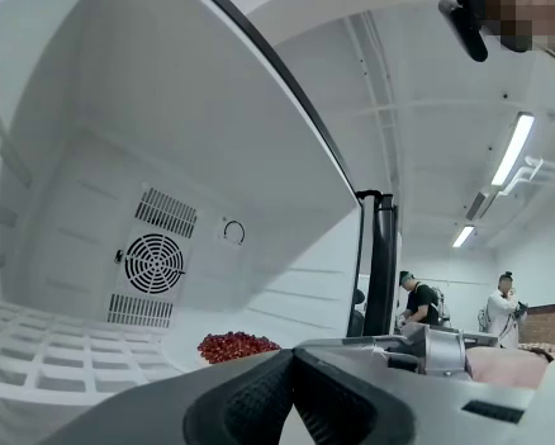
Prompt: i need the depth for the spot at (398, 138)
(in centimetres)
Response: About 247.2cm.

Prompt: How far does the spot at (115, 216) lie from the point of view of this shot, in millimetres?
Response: 201mm.

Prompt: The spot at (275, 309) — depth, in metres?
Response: About 0.286m from the camera.

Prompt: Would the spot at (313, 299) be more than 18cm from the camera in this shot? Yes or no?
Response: yes

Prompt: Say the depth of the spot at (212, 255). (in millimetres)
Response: It's about 305mm away.

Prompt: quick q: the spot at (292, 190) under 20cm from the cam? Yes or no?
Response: no

